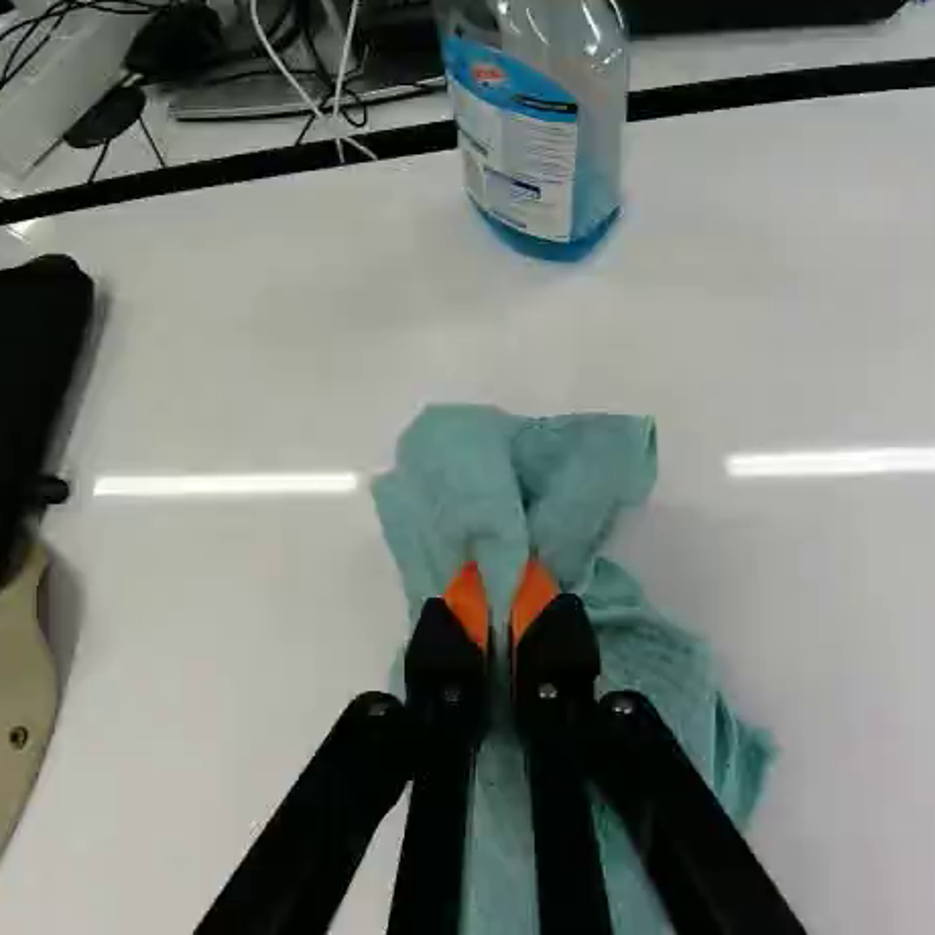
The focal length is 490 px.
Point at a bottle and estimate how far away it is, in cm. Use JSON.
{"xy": [533, 57], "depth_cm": 23.1}
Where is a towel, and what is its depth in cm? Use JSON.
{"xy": [492, 488], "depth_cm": 15.7}
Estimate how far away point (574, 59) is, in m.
0.232
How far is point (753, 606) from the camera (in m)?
0.247
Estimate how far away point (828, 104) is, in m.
0.353
